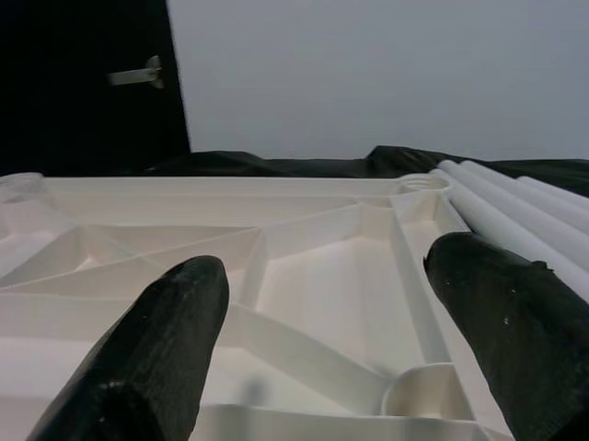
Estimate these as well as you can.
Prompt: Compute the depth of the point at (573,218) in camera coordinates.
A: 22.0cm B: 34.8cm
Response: B

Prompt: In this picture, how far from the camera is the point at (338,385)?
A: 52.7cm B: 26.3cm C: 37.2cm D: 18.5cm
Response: D

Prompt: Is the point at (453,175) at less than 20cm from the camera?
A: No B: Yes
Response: A

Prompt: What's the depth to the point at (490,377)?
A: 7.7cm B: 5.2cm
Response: A

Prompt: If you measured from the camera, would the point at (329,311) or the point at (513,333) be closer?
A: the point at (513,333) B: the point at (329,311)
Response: A

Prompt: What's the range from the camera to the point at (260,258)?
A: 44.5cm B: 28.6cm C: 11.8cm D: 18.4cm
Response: B

